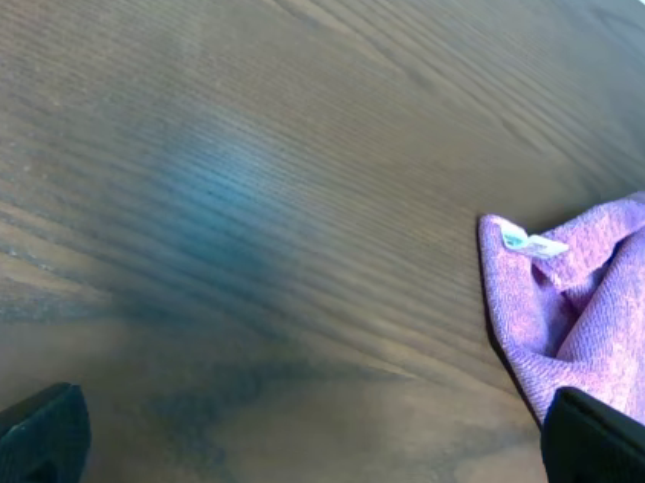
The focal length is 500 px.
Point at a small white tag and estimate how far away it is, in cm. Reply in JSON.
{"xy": [532, 246], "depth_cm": 27.6}
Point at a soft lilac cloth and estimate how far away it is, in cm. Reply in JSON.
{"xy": [615, 312], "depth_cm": 26.4}
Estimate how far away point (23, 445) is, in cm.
7.6
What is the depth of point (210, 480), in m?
0.167
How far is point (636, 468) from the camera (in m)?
0.067
